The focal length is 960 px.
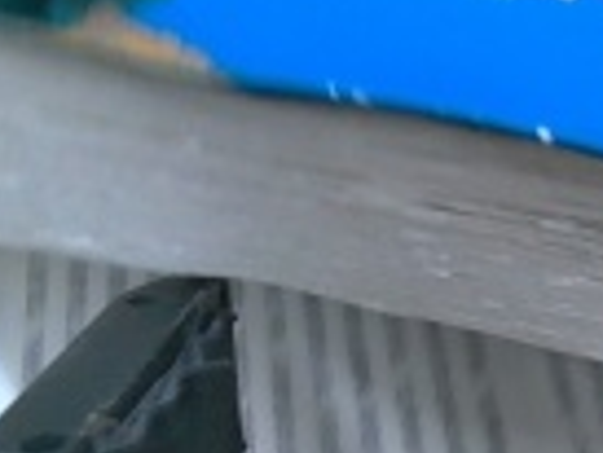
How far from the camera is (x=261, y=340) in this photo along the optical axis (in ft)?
0.58

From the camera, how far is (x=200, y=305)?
3.68 inches

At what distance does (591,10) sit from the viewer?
0.18m

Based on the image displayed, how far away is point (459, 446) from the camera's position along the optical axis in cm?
16.4

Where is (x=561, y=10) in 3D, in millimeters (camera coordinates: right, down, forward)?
(50, -42, 179)

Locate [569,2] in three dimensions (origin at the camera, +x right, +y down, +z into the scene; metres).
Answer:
(0.052, -0.044, 0.180)

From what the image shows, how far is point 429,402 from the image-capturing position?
0.554 ft

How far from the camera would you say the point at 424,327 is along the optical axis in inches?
6.98

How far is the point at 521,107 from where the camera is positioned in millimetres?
166

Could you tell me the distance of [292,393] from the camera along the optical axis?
0.17m

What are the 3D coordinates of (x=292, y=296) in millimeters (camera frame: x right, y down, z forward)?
(-1, 13, 181)

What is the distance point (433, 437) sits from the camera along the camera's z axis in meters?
0.17
